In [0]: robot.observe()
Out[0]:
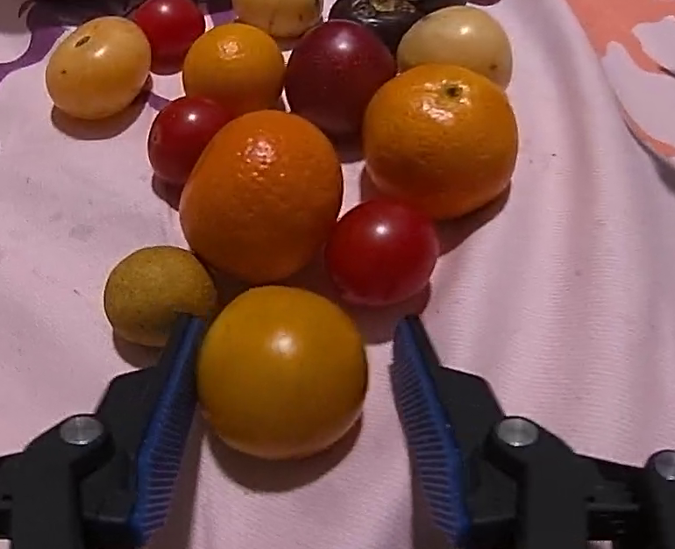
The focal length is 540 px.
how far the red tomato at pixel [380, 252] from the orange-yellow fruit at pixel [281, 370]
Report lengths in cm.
roughly 4.2 cm
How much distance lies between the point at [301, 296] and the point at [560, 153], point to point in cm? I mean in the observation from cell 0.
roughly 11.6 cm
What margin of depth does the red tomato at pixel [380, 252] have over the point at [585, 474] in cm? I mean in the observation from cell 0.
roughly 5.7 cm
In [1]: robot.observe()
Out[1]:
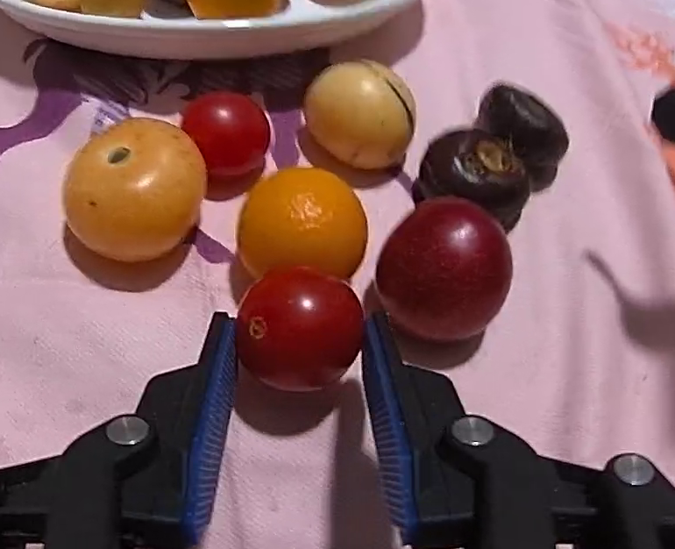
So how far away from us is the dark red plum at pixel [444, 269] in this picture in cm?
roughly 13.5 cm
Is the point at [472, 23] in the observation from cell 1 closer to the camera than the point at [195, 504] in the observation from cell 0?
nope
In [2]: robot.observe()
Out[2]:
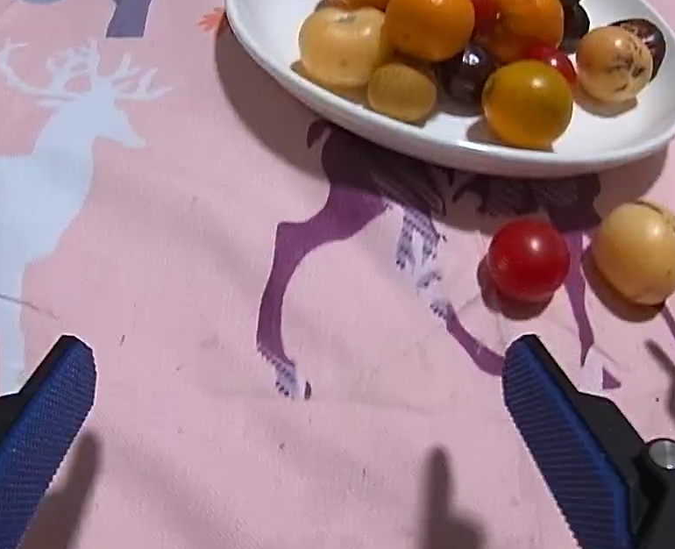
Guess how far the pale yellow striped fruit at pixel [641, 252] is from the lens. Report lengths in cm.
roughly 17.3 cm
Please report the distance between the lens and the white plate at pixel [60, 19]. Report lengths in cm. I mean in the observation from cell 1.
roughly 15.9 cm
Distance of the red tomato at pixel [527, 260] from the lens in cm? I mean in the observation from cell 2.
roughly 17.2 cm
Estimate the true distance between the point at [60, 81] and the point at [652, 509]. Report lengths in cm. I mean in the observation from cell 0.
roughly 20.7 cm
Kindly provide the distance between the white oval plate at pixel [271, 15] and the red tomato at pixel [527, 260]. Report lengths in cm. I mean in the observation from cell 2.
roughly 18.2 cm
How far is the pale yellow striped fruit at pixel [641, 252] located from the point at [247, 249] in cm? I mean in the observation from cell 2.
roughly 14.2 cm
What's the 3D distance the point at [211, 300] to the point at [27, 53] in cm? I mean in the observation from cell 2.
roughly 18.9 cm
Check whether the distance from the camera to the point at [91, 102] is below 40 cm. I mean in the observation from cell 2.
yep
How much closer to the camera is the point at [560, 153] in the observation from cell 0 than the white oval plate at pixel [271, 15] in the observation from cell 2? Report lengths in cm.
8.2 cm
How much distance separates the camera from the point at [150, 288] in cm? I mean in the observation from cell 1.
roughly 14.7 cm
